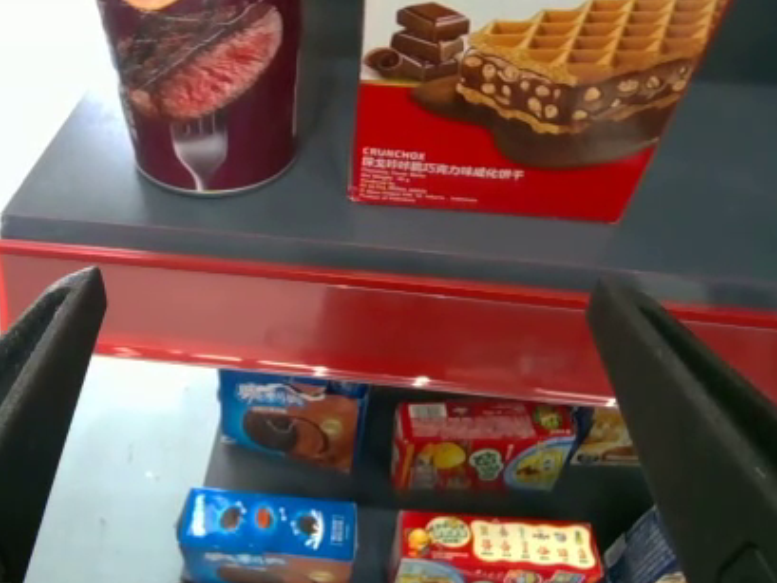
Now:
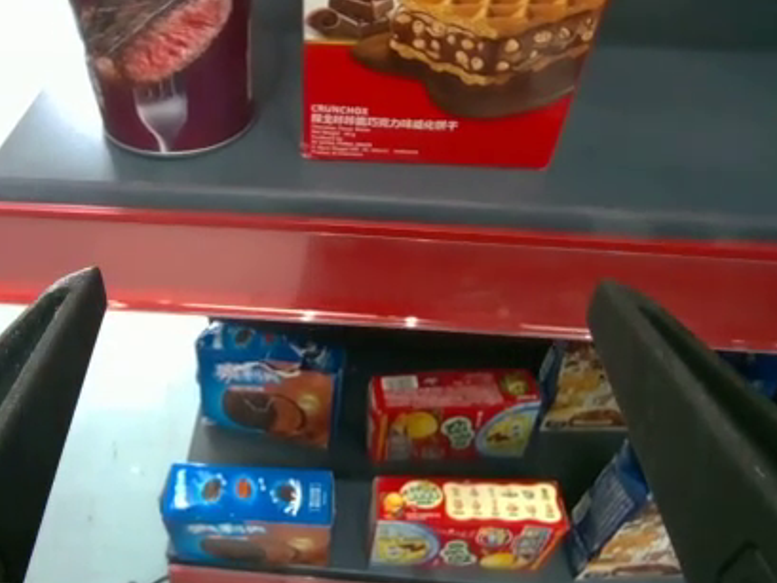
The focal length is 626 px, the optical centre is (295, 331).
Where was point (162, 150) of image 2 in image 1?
[198, 189]
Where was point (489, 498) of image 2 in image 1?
[519, 539]
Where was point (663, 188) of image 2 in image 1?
[749, 251]
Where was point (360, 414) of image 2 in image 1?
[385, 441]
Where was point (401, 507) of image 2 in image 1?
[427, 545]
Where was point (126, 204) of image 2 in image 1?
[155, 248]
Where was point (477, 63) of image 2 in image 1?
[551, 111]
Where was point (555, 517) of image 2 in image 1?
[589, 563]
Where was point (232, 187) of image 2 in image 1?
[274, 233]
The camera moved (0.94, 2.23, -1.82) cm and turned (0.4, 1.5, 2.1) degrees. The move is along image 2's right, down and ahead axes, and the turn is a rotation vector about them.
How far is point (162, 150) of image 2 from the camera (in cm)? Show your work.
Same point in image 1: (198, 189)
Lens distortion: small
Corrected for the turn = (198, 189) rotated by (-0.4, -1.5, -2.1) degrees = (176, 197)
Parallax in y = 197 - 150 = 47 px
Pixels from centre = 197 - 331 = -134 px
Depth = (focal length * move down - pixels from centre * move ahead) / parallax = (626 * 2.23 - (-134) * (-1.82)) / 47 = (1395.98 - 243.88) / 47 = 1152.1 / 47 = 24.5 cm
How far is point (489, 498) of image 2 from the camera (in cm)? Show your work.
Same point in image 1: (519, 539)
Lens distortion: small
Corrected for the turn = (519, 539) rotated by (-0.4, -1.5, -2.1) degrees = (509, 534)
Parallax in y = 534 - 498 = 36 px
Pixels from centre = 534 - 331 = 203 px
Depth = (focal length * move down - pixels from centre * move ahead) / parallax = (626 * 2.23 - 203 * (-1.82)) / 36 = (1395.98 - (-369.46)) / 36 = 1765.44 / 36 = 49.0 cm
